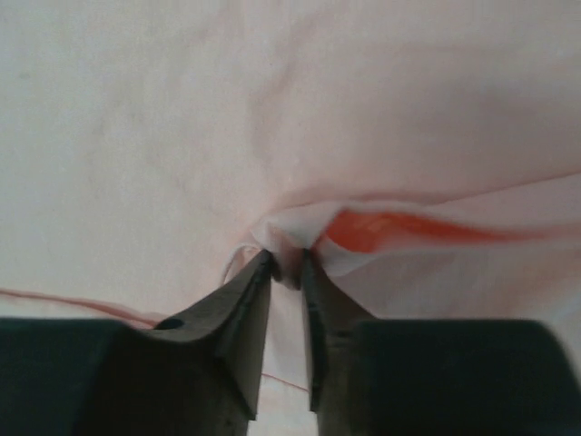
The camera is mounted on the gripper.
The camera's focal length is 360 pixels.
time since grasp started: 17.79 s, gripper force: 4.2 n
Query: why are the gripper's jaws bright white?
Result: they aren't white, the gripper's jaws are dark, close to black.
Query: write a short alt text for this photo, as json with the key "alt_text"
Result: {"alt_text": "dark gripper jaws at a fold in pale pink material, with an orange-red patch showing beside them"}
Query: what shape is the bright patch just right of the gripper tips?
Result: a long, tapering wedge
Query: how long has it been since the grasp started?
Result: it's been 17.79 s since the grasp started.
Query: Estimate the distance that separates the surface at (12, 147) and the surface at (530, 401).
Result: 8.4 inches
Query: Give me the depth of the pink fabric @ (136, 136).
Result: 6.2 inches
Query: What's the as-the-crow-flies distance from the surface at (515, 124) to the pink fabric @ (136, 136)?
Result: 6.2 inches
